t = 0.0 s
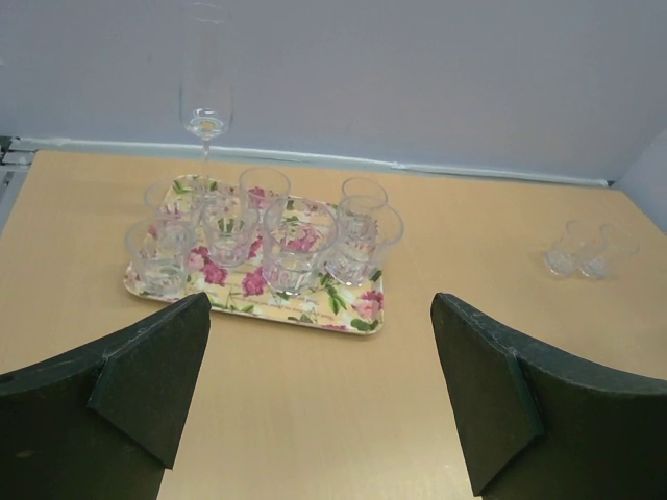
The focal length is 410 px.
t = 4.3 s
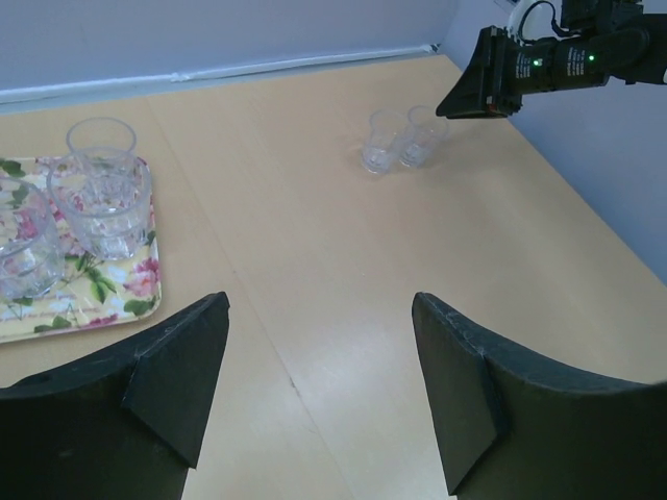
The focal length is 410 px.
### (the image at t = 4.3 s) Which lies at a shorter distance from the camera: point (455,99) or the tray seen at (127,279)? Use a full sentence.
Weighing point (455,99) against the tray seen at (127,279) for camera distance, the nearer is the tray seen at (127,279).

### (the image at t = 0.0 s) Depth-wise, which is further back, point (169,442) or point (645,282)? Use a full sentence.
Between point (169,442) and point (645,282), the one lying at greater depth is point (645,282).

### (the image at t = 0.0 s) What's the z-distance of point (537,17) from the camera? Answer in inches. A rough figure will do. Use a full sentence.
Looking through the camera, point (537,17) is about 23 in away.

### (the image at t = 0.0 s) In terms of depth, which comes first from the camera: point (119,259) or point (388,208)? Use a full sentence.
In the depth comparison of point (119,259) and point (388,208), the closer one is point (119,259).

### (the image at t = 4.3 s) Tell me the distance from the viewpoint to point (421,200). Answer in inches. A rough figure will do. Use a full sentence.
Point (421,200) lies at roughly 23 in from the camera.

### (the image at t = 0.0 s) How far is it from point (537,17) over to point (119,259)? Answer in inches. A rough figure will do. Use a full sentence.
The distance from point (537,17) to point (119,259) is 26 in.

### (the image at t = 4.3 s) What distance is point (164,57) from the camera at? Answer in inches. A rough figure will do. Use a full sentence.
Point (164,57) appears at a camera distance of 23 in.

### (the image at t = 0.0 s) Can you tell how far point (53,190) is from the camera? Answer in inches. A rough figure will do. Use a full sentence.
The z-distance from the camera to point (53,190) is 20 in.

